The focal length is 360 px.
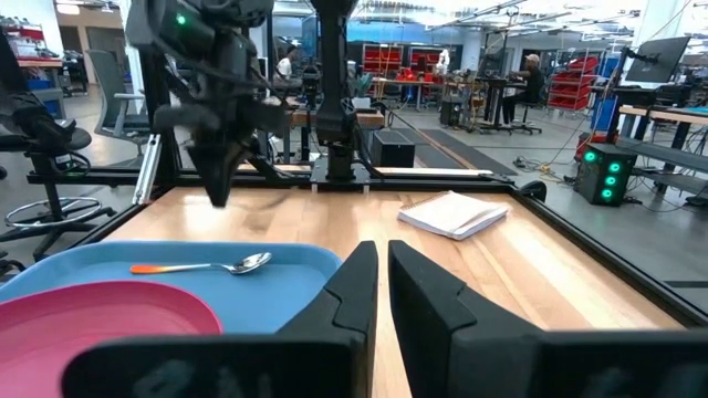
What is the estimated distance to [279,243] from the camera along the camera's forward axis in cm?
48.3

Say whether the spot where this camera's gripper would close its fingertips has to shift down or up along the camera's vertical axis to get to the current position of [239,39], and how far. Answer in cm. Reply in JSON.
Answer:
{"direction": "up", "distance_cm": 20.7}

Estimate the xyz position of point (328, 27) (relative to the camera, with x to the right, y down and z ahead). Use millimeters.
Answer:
(-41, -288, 601)

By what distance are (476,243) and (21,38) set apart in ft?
16.718

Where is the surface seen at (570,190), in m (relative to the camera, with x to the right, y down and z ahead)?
(2.242, -0.076, 3.672)

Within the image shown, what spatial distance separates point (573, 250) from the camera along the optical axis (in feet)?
1.755

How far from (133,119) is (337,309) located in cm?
360.9

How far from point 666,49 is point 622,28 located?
2130mm

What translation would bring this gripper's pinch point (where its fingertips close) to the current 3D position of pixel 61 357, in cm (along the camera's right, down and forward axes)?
(-25.9, 11.8, 19.4)

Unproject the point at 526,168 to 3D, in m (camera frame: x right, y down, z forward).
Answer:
(1.879, -0.320, 3.875)

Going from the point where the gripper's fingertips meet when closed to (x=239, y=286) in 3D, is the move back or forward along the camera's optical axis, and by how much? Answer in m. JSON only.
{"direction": "forward", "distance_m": 0.313}

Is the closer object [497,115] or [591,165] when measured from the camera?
[591,165]

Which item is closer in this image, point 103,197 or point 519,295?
point 519,295

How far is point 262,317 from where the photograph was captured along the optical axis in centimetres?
37.2

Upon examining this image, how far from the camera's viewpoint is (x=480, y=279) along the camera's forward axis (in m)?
0.454

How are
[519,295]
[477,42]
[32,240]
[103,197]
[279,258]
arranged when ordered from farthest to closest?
1. [477,42]
2. [103,197]
3. [32,240]
4. [279,258]
5. [519,295]

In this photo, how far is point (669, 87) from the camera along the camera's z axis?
2.916 m

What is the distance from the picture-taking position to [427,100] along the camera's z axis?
5423 mm

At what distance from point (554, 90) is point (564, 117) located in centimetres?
65.6

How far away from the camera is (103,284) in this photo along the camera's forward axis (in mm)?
354

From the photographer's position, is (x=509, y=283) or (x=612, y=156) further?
(x=612, y=156)

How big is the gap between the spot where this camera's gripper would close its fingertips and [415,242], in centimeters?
44.8

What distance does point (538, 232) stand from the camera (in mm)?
592

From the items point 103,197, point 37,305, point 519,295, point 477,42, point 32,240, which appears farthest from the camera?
point 477,42

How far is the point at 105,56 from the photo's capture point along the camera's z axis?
2928mm

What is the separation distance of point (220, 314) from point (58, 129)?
656mm

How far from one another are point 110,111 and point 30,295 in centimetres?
323.7
